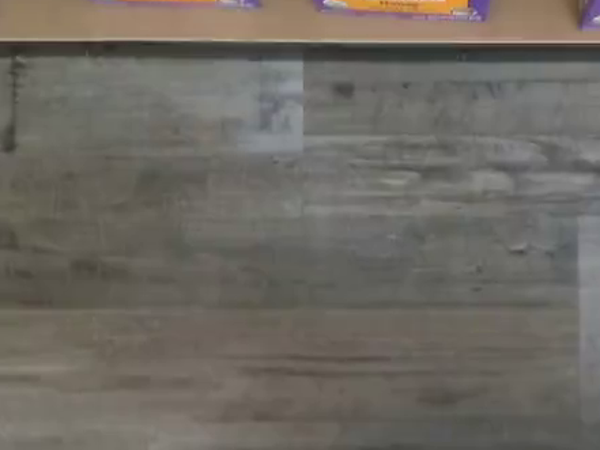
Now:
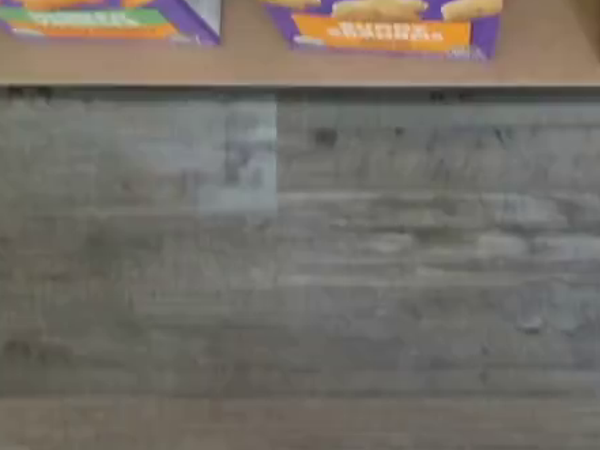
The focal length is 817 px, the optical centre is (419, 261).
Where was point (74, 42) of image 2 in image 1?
[138, 5]
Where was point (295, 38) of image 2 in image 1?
[325, 1]
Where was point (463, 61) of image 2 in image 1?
[461, 22]
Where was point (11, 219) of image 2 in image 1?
[77, 158]
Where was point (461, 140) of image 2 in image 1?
[459, 92]
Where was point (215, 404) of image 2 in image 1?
[252, 314]
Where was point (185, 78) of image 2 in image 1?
[230, 35]
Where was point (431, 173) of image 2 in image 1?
[434, 119]
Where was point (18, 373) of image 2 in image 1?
[84, 288]
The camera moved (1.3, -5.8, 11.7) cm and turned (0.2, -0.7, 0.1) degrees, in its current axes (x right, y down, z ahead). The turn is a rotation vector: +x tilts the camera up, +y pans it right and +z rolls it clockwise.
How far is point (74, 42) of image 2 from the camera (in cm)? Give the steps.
Same point in image 1: (138, 5)
Lens distortion: small
Without the rotation = (138, 5) rotated by (-0.2, 0.7, -0.1) degrees = (149, 10)
Parallax in x = 149 − 74 = 75 px
Pixels from centre = 149 − 419 = -270 px
Depth = (focal length × move right − pixels from centre × move ahead) ÷ parallax = (817 × 1.3 − (-270) × 11.7) ÷ 75 = (1062.1 − (-3159)) ÷ 75 = 4221.1 ÷ 75 = 56.3 cm
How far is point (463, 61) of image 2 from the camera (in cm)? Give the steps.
Same point in image 1: (461, 22)
Lens distortion: small
Without the rotation = (461, 22) rotated by (-0.2, 0.7, -0.1) degrees = (471, 25)
Parallax in y = 25 − 61 = -36 px
Pixels from centre = 25 − 261 = -236 px
Depth = (focal length × move down − pixels from centre × move ahead) ÷ parallax = (817 × (-5.8) − (-236) × 11.7) ÷ (-36) = (-4738.6 − (-2761.2)) ÷ (-36) = -1977.4 ÷ (-36) = 54.9 cm
